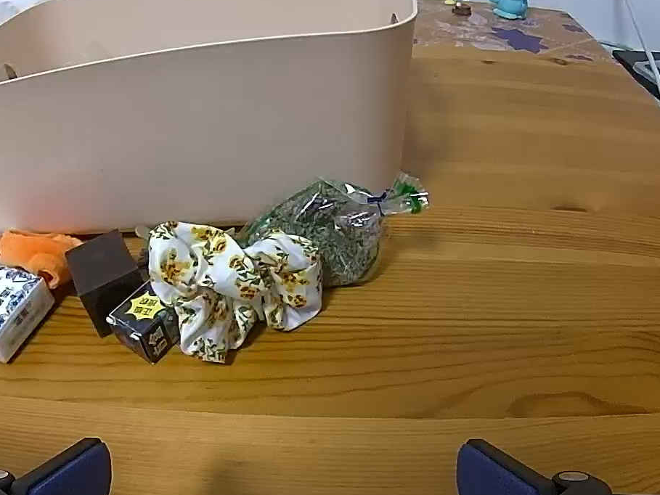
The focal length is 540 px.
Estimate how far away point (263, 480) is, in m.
0.212
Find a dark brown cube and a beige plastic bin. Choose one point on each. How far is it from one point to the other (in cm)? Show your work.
Dark brown cube: at (103, 269), depth ≈ 25.7 cm
Beige plastic bin: at (187, 95), depth ≈ 23.4 cm
Difference in the image plane ≈ 9.1 cm
Depth difference = 25.7 − 23.4 = 2.3 cm
Distance = √(difference in the image plane² + depth difference²) = √(9.1² + 2.3²) = 9.4 cm
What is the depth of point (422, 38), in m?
0.512
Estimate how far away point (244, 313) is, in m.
0.247
